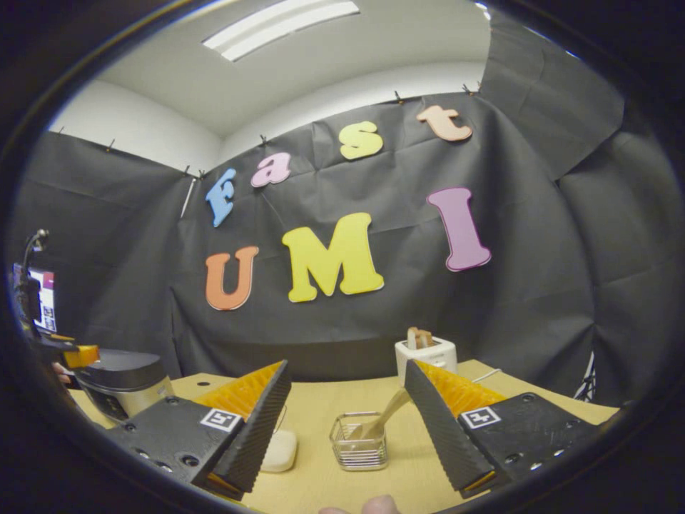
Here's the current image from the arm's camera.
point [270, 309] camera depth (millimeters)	885
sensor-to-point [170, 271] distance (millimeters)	1117
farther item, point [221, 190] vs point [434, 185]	point [221, 190]
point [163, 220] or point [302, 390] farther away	point [163, 220]
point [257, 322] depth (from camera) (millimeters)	884
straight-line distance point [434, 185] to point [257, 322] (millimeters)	920
